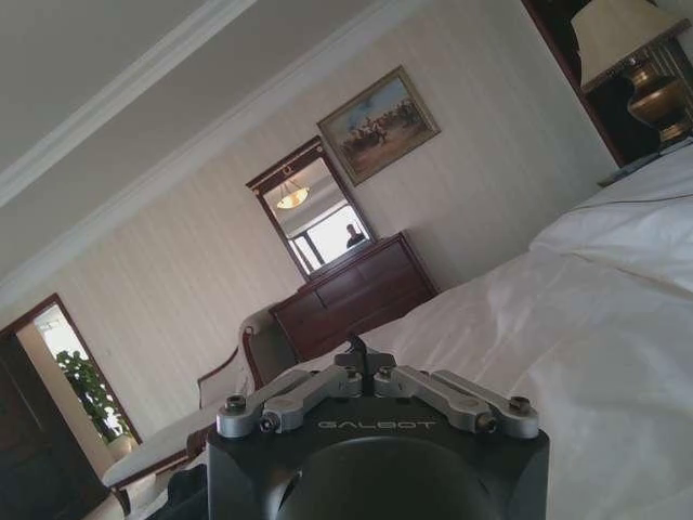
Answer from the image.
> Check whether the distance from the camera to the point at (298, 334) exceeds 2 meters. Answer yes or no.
Yes.
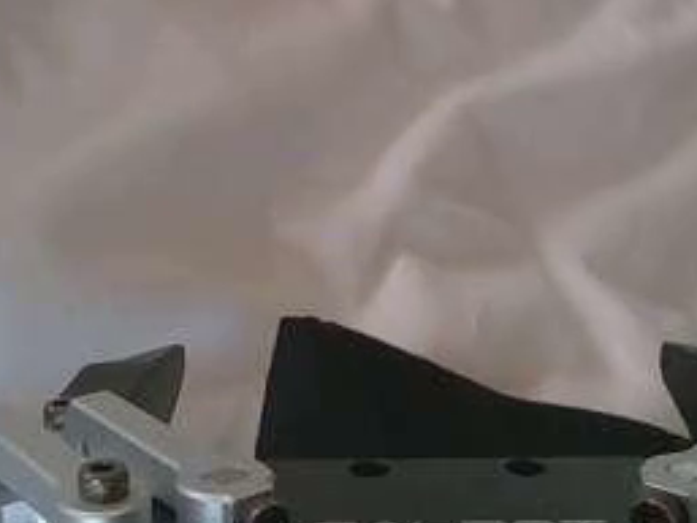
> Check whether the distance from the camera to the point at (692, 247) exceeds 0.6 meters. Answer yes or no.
No.
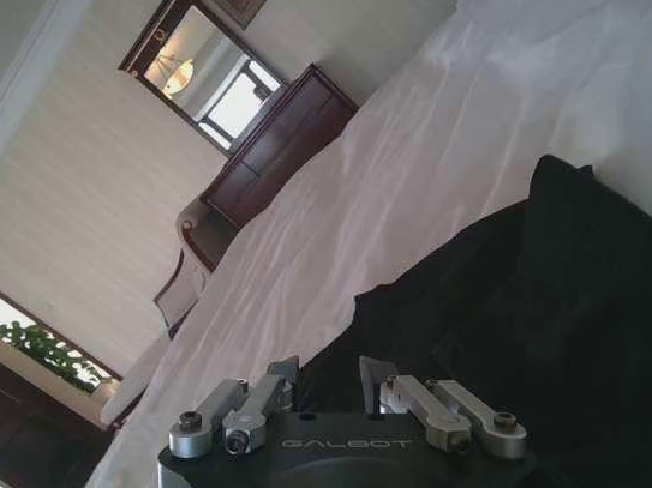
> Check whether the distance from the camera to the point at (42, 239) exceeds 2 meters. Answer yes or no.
Yes.
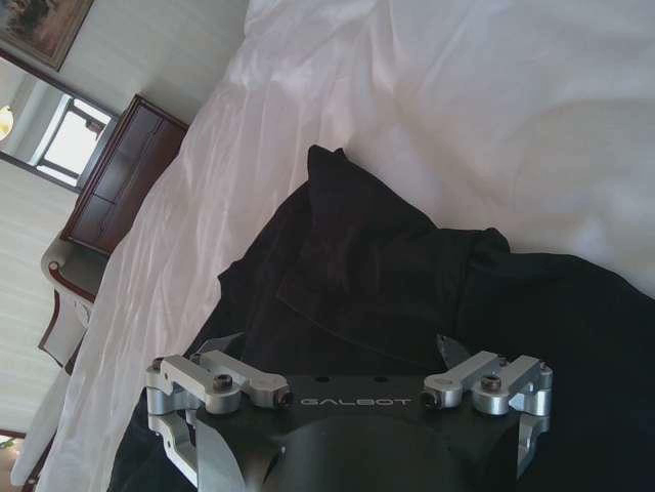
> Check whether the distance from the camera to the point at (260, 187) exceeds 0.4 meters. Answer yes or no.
Yes.
